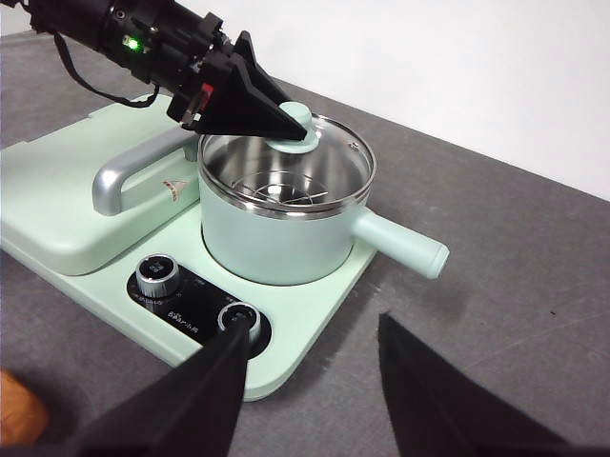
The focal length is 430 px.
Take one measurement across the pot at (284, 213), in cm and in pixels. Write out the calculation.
True size ≈ 15.6 cm
Edge pixels: (319, 116), (326, 274)
Apparent size = √((326 − 319)² + (274 − 116)²) = 158 px
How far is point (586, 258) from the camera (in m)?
0.554
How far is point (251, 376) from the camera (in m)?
0.318
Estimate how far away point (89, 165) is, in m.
0.424
